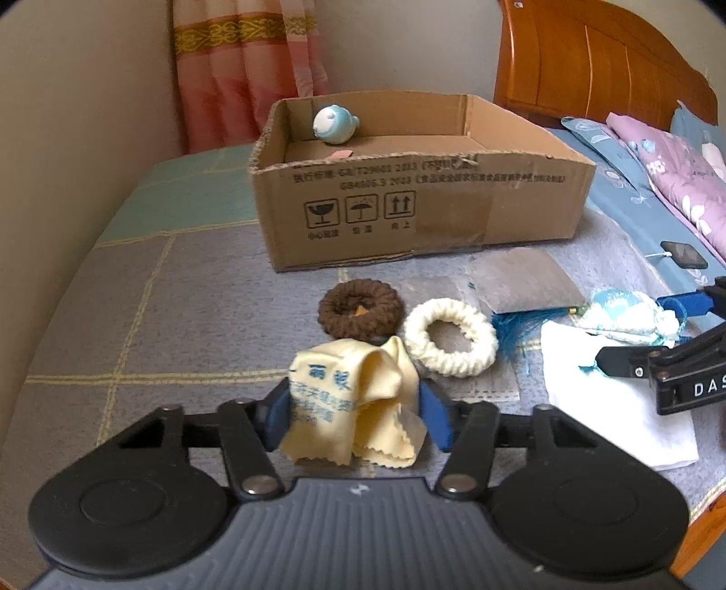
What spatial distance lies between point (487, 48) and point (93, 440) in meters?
1.360

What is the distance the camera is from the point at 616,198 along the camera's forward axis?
607mm

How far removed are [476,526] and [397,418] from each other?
78 mm

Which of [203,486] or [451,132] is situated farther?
[451,132]

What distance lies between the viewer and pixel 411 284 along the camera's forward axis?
0.201 meters

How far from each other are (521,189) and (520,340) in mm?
106

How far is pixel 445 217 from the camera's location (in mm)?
218

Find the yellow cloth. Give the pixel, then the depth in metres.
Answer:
(351,403), 0.119 metres

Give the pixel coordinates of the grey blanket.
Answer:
(135,317)

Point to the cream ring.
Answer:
[448, 338]

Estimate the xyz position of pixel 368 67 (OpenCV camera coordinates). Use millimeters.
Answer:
(28, -769, 899)

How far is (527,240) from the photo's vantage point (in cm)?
24.7

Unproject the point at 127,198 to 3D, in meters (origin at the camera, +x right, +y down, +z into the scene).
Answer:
(-0.320, -0.147, 0.368)

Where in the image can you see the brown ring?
(360, 310)

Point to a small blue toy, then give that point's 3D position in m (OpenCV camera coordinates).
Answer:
(333, 123), at (-0.029, -0.203, 0.338)

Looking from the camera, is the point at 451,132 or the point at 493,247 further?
the point at 451,132

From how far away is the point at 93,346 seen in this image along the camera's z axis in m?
0.183

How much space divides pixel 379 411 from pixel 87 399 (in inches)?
7.15

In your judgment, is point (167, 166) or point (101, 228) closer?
point (101, 228)

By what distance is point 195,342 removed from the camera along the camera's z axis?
0.618 ft

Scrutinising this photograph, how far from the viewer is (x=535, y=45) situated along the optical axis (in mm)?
731

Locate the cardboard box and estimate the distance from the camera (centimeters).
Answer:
(421, 199), 20.5 centimeters

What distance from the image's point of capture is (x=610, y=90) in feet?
2.669
